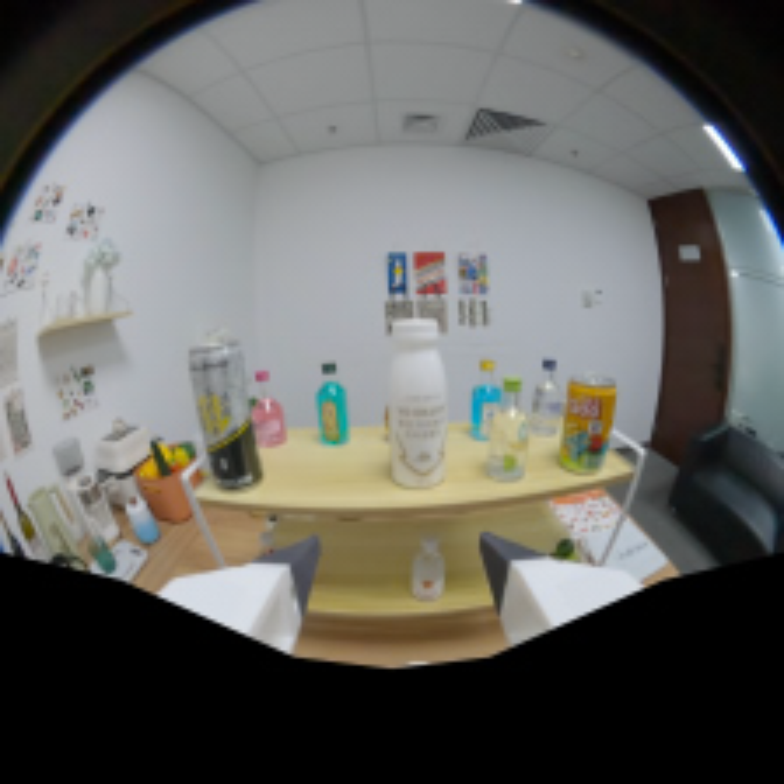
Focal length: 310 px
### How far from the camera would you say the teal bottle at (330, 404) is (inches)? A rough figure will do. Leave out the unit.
14

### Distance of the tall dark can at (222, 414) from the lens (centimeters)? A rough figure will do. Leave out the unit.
24

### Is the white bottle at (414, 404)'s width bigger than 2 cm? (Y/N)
Y

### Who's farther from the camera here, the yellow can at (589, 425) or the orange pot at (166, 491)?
orange pot

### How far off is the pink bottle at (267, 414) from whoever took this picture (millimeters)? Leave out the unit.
367

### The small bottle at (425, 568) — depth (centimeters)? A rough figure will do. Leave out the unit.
30

